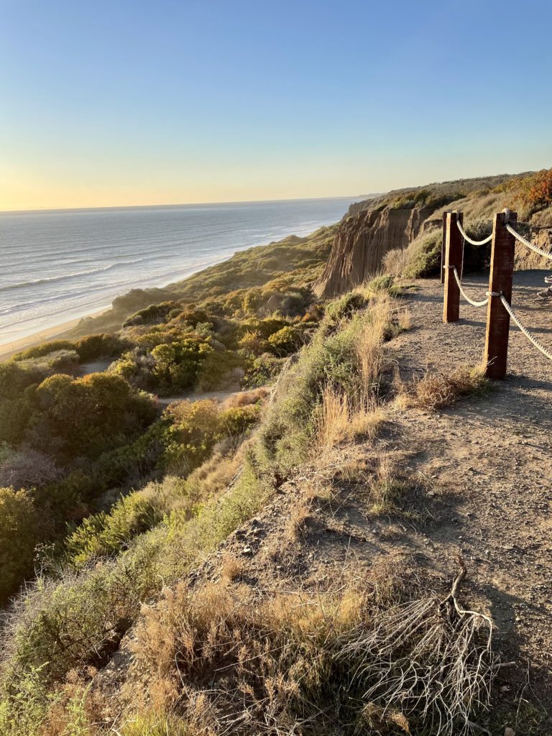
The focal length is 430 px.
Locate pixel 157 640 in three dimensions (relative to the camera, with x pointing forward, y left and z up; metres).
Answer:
(2.41, 0.66, -1.52)

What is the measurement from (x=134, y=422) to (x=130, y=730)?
11.2 metres

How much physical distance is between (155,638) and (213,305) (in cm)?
2787

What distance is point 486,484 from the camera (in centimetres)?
334

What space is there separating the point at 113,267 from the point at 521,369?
223ft

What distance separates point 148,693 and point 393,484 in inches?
83.8

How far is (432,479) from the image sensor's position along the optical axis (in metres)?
3.47

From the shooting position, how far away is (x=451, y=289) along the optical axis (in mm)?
7027

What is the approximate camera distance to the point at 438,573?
2652 millimetres

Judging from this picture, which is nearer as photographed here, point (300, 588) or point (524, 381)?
point (300, 588)

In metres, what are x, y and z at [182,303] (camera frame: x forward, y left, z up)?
(31.81, 6.85, 4.74)

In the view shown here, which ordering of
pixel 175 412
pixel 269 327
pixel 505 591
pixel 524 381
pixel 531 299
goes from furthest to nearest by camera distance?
pixel 269 327 → pixel 175 412 → pixel 531 299 → pixel 524 381 → pixel 505 591

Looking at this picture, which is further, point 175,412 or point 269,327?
point 269,327

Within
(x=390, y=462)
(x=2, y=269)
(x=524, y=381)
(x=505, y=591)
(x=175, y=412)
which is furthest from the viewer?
(x=2, y=269)

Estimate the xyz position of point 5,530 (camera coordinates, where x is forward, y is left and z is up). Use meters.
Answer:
(8.11, 5.08, -3.04)

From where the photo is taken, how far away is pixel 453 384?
4.77m

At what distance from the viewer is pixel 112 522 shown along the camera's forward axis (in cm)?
730

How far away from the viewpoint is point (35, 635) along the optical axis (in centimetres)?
315

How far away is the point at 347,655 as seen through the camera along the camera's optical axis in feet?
7.17

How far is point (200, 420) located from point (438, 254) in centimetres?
748

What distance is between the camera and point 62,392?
41.2 ft

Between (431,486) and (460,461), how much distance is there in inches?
17.0

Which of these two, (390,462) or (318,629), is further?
(390,462)
